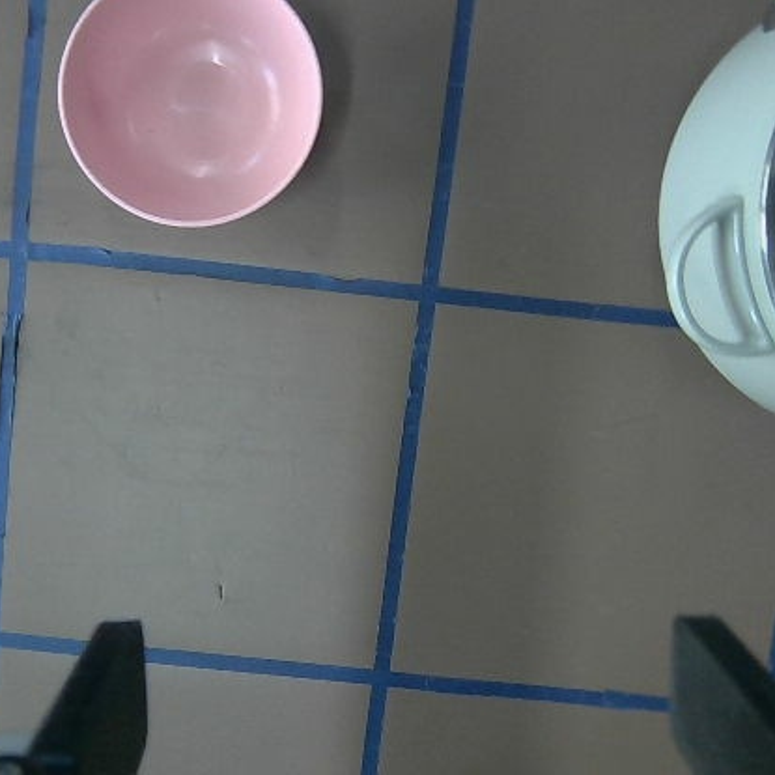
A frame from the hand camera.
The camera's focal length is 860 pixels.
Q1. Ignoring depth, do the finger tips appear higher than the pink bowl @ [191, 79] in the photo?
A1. no

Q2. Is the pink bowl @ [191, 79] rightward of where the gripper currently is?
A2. no

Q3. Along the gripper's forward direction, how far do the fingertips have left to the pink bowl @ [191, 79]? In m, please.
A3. 0.344 m

